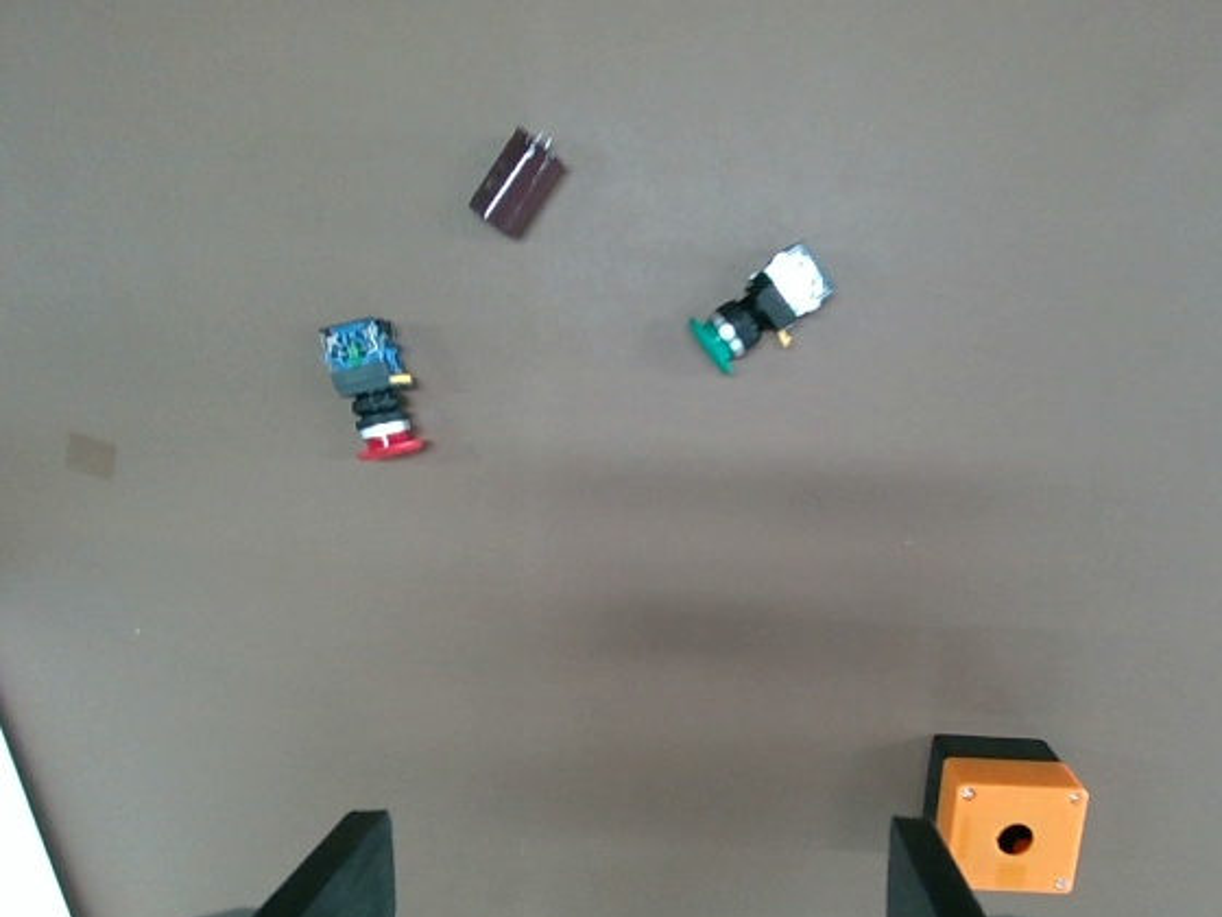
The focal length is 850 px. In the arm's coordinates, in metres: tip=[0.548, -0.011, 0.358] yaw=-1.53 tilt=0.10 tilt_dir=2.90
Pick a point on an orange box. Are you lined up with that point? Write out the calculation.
Orange box: pixel (1011, 817)
Spot straight below the gripper: (695, 502)
Offset right in the image ≈ 0.187 m
Offset up in the image ≈ -0.182 m
Image right, in the arm's axes = (cos(yaw), sin(yaw)) = (cos(-1.53), sin(-1.53)) = (0.041, -0.999)
Image up, in the arm's axes = (-sin(yaw), cos(yaw)) = (0.999, 0.041)
Move = offset right · image right + offset up · image up = 0.187 · (0.041, -0.999) + (-0.182) · (0.999, 0.041) = (-0.174, -0.194) m
Goal = tip + move = (0.548, -0.011) + (-0.174, -0.194) = (0.374, -0.205) m
Distance to move = √((-0.174)² + (-0.194)²) = 0.261 m
Lined up (within 0.02 m)? 0.261 ≥ 0.02, so no
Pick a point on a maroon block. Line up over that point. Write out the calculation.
Maroon block: pixel (526, 173)
Spot straight below the gripper: (695, 502)
Offset right in the image ≈ -0.088 m
Offset up in the image ≈ 0.187 m
Image right, in the arm's axes = (cos(yaw), sin(yaw)) = (cos(-1.53), sin(-1.53)) = (0.041, -0.999)
Image up, in the arm's axes = (-sin(yaw), cos(yaw)) = (0.999, 0.041)
Move = offset right · image right + offset up · image up = -0.088 · (0.041, -0.999) + 0.187 · (0.999, 0.041) = (0.183, 0.096) m
Goal = tip + move = (0.548, -0.011) + (0.183, 0.096) = (0.731, 0.085) m
Distance to move = √(0.183² + 0.096²) = 0.207 m
Lined up to begin with (within 0.02 m)? 0.207 ≥ 0.02, so no
